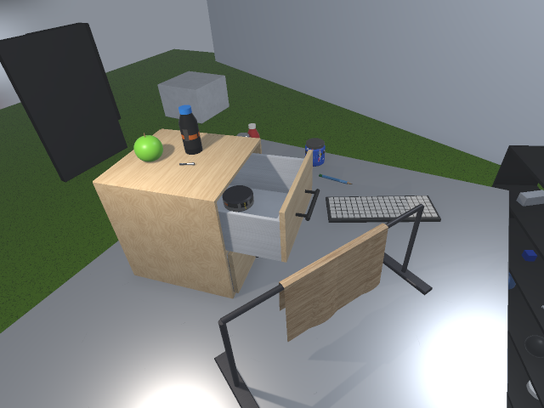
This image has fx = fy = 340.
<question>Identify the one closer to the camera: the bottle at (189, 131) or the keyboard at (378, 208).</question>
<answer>the bottle</answer>
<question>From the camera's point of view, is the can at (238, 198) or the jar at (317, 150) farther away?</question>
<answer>the jar</answer>
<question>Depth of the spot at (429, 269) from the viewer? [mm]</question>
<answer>931 millimetres</answer>
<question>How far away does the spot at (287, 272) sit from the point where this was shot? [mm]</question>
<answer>951 millimetres</answer>
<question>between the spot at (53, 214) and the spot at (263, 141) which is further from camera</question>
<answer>the spot at (53, 214)</answer>
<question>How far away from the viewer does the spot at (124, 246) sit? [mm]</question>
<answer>899 millimetres</answer>
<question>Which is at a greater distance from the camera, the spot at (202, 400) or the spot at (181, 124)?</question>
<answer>the spot at (181, 124)</answer>
